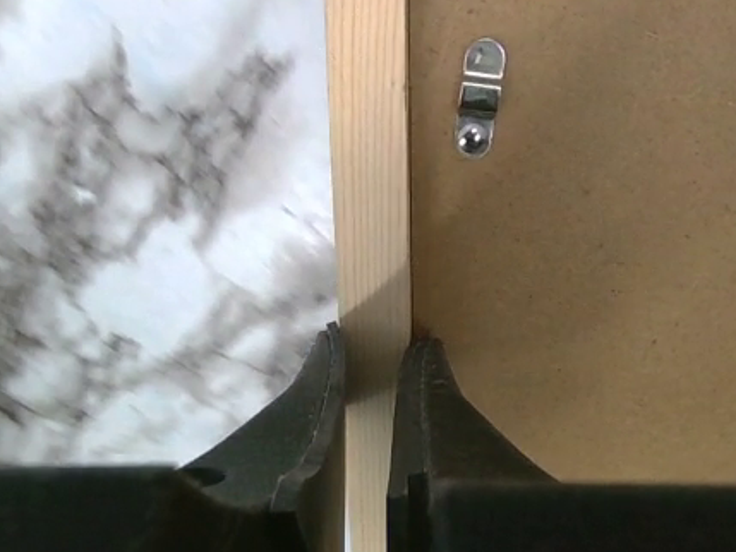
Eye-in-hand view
Relative to the camera, the spot at pixel 253,220 sits at a depth of 226 millimetres.
Checking the spot at pixel 350,372 against the spot at pixel 311,52, the one with less depth is the spot at pixel 350,372.
Measured from the camera, the spot at pixel 325,292 is 228 millimetres away.
Behind the spot at pixel 599,239, at a greater camera distance, sits the spot at pixel 151,14, by 61 millimetres.
Measured from the camera, the spot at pixel 222,295 is 240 millimetres away.
